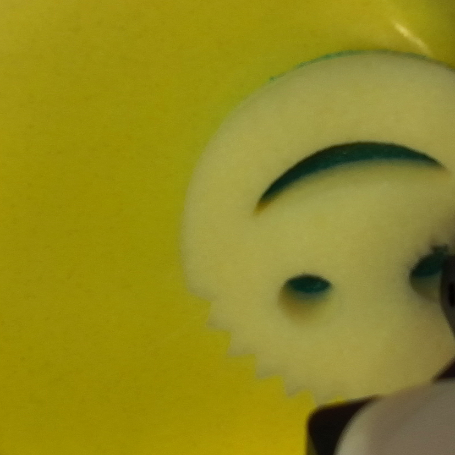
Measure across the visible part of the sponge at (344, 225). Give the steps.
True size ≈ 9.8 cm
Opposite edges: (260, 375), (437, 62)
Size in the image = √((437 − 260)² + (375 − 62)²) = 360 px
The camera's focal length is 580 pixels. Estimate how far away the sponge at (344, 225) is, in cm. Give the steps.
Depth = focal length × true size / size in the image = 580 × 9.8 / 360 = 15.8 cm
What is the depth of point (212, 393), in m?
0.23
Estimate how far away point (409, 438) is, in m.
0.07
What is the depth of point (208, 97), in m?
0.18
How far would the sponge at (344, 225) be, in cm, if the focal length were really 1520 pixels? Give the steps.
Depth = focal length × true size / size in the image = 1520 × 9.8 / 360 = 41.4 cm
